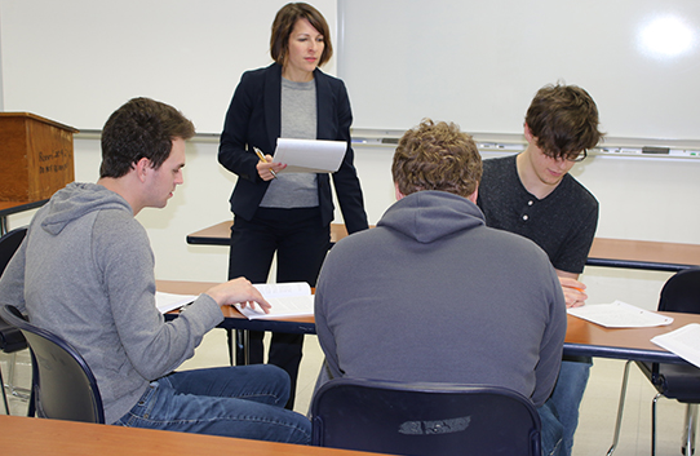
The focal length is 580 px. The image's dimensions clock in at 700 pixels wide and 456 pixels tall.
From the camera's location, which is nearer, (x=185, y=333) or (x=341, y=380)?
(x=341, y=380)

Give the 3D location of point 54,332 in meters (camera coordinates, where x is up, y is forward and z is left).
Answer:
(-0.21, 1.18, 0.60)

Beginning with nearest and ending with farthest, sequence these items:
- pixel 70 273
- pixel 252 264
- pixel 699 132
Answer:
pixel 70 273, pixel 252 264, pixel 699 132

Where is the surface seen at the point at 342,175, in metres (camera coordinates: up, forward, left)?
(0.22, 2.45, 0.03)

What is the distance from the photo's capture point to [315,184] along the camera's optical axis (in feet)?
7.63

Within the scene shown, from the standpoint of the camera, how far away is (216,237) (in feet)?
9.01

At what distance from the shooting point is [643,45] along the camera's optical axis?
3301mm

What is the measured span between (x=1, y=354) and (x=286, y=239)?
6.42 feet

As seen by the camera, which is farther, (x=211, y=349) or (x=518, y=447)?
(x=211, y=349)

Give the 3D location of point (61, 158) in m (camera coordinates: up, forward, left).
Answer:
(0.36, 2.97, 1.48)

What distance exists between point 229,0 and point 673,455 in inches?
136

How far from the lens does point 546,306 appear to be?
1044mm

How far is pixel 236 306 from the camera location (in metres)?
1.60

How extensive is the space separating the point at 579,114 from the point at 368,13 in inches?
87.4

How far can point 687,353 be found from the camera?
4.54ft

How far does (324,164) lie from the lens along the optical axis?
2068mm

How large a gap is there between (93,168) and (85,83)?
0.60 m

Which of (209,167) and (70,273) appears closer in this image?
(70,273)

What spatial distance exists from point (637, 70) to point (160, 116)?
2.92 meters

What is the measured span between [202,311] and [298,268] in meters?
0.95

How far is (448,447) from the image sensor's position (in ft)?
3.14

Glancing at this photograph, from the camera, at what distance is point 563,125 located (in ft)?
5.53

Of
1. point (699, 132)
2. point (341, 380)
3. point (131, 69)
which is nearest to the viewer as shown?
point (341, 380)
